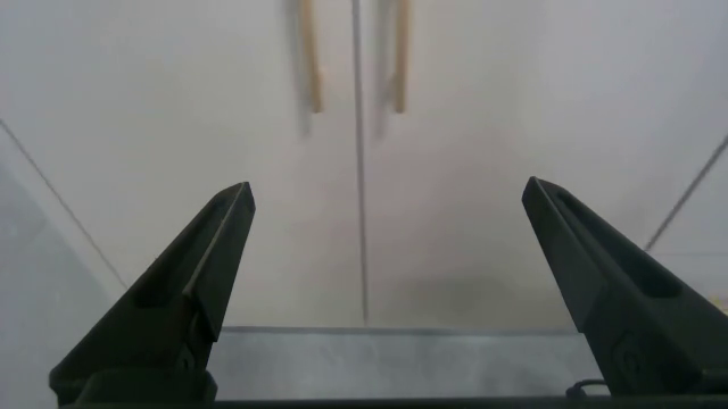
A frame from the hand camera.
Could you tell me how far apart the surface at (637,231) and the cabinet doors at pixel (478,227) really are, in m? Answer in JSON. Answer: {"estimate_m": 0.220}
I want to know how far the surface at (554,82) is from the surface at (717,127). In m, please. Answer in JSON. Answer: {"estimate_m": 0.199}
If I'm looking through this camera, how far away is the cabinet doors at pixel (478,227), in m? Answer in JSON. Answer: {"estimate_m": 0.509}
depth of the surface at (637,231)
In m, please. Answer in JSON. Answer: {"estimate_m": 0.505}
